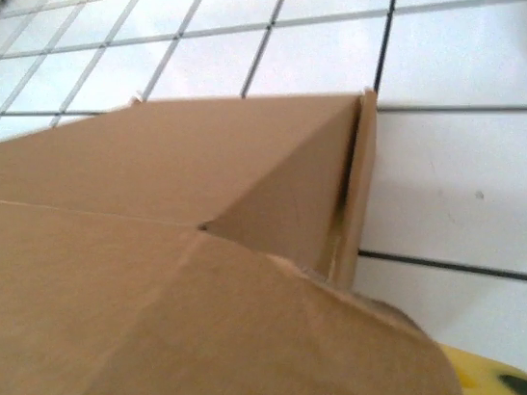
Operator question: how far should I jog the arm left/right and up/down to center on the box seen at x=206, y=223? (in millimeters) Positive means right and up. Answer: [-10, 33]
